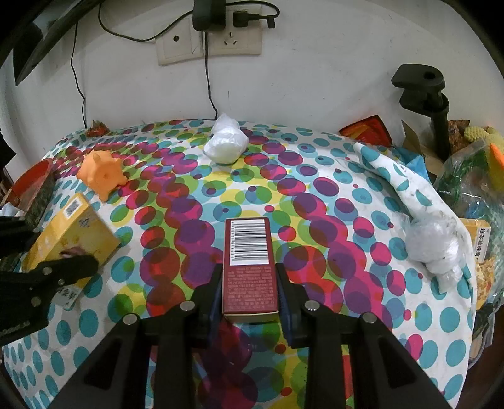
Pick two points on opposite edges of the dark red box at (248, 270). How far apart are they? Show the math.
Actual span ≈ 2.7 cm
Opposite edges: (223, 270), (275, 270)
Span in the image = 275 - 223 = 52 px
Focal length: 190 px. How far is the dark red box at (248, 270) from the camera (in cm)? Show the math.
Distance = focal length * actual span / span in the image = 190 * 2.7 / 52 = 9.9 cm
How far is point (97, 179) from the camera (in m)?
0.158
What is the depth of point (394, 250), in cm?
13.3
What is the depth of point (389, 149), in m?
0.234
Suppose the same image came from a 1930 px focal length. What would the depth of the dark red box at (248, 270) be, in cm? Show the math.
Distance = focal length * actual span / span in the image = 1930 * 2.7 / 52 = 100.2 cm
